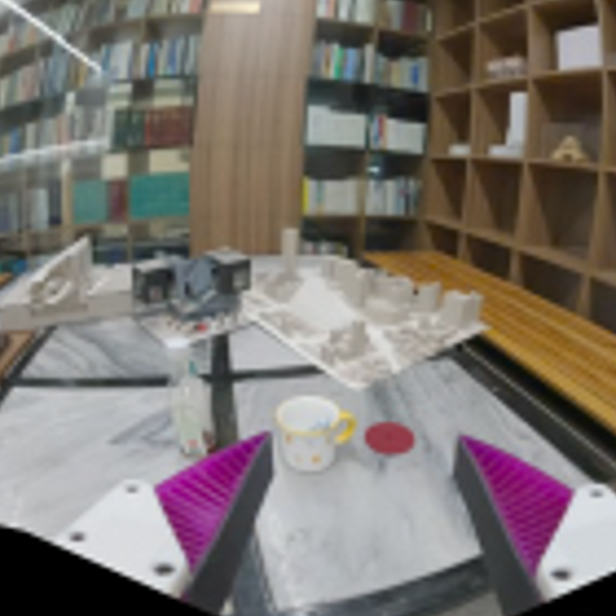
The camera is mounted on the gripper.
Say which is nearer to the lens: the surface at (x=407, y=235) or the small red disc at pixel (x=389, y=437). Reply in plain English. Measured from the camera, the closer of the surface at (x=407, y=235) and the small red disc at pixel (x=389, y=437) is the small red disc at pixel (x=389, y=437).
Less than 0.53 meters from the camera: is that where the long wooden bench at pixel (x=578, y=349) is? no
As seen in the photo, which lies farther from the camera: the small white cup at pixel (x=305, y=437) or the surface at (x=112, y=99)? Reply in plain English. In terms of distance to the camera, between the small white cup at pixel (x=305, y=437) and the surface at (x=112, y=99) the larger belongs to the surface at (x=112, y=99).
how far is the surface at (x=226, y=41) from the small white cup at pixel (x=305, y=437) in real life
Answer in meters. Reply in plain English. The straight-line distance between the small white cup at pixel (x=305, y=437) and the surface at (x=226, y=41) is 2.56 meters.
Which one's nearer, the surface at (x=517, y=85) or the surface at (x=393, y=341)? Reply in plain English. Of the surface at (x=517, y=85) and the surface at (x=393, y=341), the shallower in depth is the surface at (x=393, y=341).
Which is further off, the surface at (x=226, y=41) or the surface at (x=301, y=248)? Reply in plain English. Checking the surface at (x=226, y=41) against the surface at (x=301, y=248), the farther from the camera turns out to be the surface at (x=301, y=248).
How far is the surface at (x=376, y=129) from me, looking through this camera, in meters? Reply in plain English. Along the camera's viewing axis, the surface at (x=376, y=129) is 2.56 meters out.
